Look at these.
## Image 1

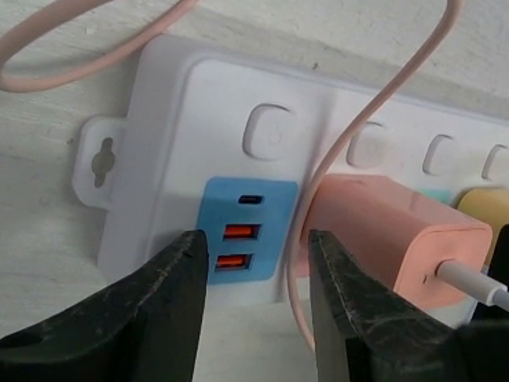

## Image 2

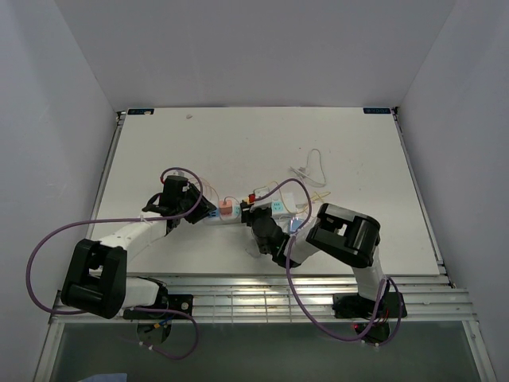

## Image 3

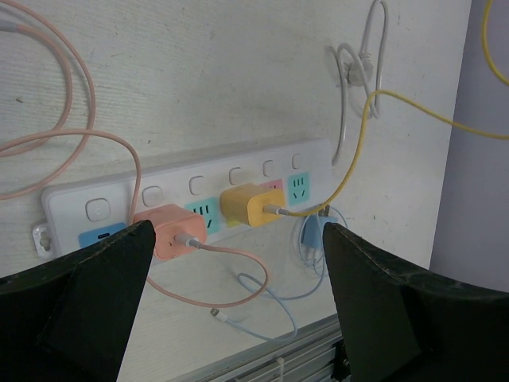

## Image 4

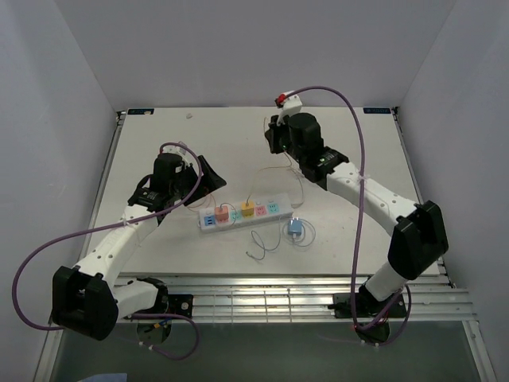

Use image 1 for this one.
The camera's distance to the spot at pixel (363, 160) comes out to 18 centimeters.
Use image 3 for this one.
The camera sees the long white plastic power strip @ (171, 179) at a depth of 26 centimeters.
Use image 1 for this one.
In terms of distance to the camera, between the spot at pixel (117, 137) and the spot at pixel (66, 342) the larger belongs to the spot at pixel (117, 137).
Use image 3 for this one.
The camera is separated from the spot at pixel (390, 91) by 50 centimeters.
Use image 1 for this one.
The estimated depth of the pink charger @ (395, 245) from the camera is 14 centimeters.
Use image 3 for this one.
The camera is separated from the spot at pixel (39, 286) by 7 centimeters.
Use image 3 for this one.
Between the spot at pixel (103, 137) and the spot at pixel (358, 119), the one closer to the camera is the spot at pixel (103, 137).
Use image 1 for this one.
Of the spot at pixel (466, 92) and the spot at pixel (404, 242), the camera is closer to the spot at pixel (404, 242).
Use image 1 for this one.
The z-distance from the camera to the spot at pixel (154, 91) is 14 centimeters.
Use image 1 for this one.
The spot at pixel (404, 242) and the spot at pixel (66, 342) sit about 10 centimeters from each other.
